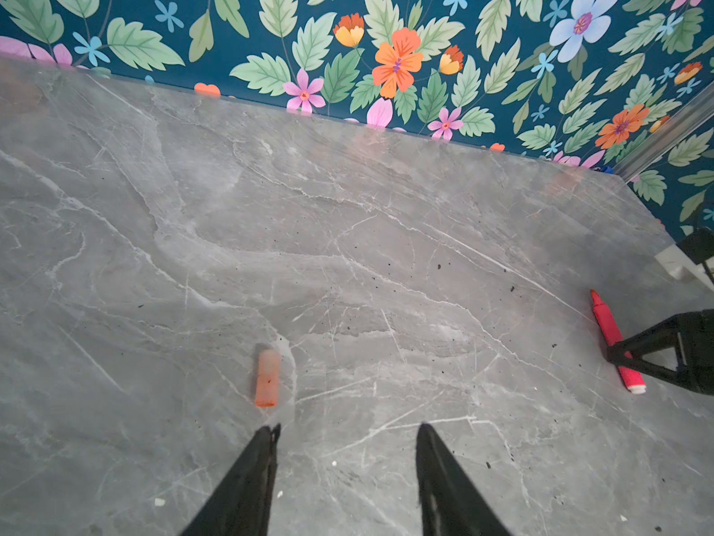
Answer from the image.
Let me know the depth of the surface at 632,173. Give it in metres.
=> 0.675 m
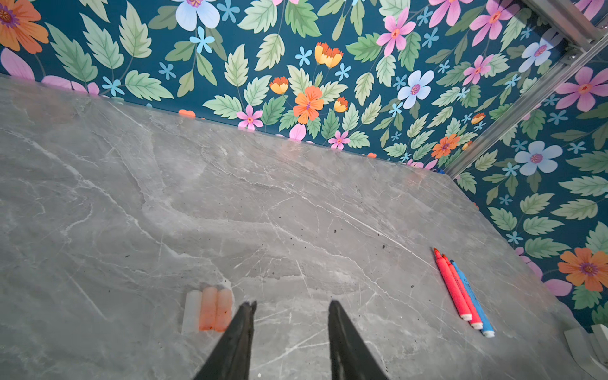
Let me know the depth of the surface at 296,220. Give it in metres.
=> 0.350 m
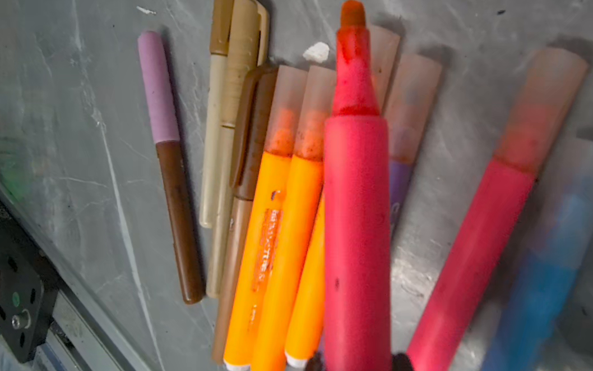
Let me know the depth of the surface at 52,24. Give it in metres.
=> 0.296 m
